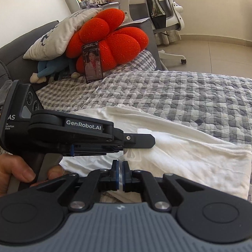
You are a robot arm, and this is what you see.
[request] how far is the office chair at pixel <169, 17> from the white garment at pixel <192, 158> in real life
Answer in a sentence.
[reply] The distance is about 111.1 centimeters.
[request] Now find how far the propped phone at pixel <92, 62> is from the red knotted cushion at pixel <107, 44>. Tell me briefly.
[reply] Estimated: 9.8 centimeters.
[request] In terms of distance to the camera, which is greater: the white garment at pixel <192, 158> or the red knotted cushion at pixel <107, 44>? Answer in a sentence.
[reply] The red knotted cushion sits farther back.
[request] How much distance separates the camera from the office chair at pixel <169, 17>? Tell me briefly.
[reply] About 83.5 centimeters.
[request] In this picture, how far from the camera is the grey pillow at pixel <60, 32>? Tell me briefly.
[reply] Close to 50.9 centimeters.
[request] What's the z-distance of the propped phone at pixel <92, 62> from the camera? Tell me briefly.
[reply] Somewhere near 50.8 centimeters.
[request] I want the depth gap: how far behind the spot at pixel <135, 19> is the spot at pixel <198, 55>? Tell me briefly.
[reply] Close to 49.3 centimeters.
